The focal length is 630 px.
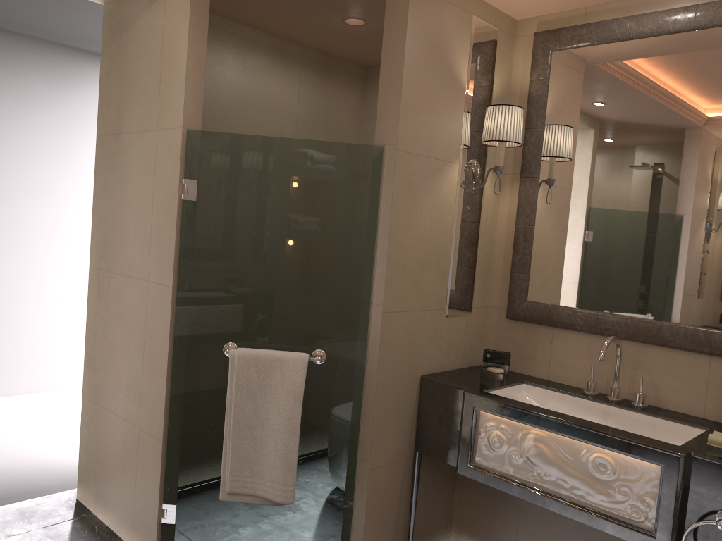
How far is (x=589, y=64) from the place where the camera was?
2.67 metres

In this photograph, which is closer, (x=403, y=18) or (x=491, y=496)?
(x=403, y=18)

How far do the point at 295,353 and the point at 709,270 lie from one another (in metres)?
1.60

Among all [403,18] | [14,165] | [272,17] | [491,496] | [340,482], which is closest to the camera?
[403,18]

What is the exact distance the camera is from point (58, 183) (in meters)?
4.77

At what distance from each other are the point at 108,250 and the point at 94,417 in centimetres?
81

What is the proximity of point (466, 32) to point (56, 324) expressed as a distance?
3.85 m

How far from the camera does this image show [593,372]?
2.59 m

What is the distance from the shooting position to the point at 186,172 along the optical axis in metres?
5.47

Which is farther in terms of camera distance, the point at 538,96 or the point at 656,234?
the point at 538,96

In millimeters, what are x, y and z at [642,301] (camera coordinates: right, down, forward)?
(1130, 126, 2508)

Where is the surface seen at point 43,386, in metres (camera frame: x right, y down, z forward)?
(-2.46, 0.90, 4.84)

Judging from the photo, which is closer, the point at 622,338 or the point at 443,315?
the point at 622,338

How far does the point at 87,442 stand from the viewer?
9.97 ft

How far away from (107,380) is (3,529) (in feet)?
2.53

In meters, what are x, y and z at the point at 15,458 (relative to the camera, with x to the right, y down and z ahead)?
(-1.96, 1.07, 3.55)

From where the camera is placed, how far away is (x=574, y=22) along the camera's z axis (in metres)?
2.74

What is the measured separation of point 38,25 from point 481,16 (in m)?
3.14

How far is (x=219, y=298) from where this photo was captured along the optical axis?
565 cm

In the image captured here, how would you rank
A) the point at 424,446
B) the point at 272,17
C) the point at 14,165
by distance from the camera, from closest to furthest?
1. the point at 424,446
2. the point at 272,17
3. the point at 14,165

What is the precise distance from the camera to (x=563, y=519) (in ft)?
8.54

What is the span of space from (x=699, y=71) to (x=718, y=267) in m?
0.75

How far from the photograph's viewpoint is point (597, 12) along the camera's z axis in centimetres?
267
